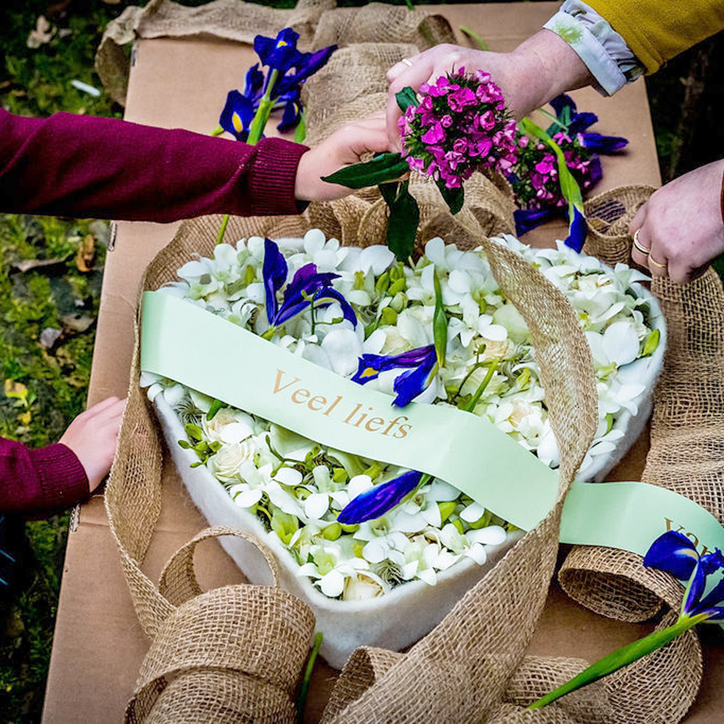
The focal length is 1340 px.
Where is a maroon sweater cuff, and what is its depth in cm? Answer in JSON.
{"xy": [273, 179], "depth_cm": 135.5}
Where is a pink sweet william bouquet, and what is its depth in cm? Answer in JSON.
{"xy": [438, 147], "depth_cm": 108.2}
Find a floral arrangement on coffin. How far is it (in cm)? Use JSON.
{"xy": [406, 363], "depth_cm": 123.7}
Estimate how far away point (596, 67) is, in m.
1.300
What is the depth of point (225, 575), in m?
1.258
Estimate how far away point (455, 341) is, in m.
1.260
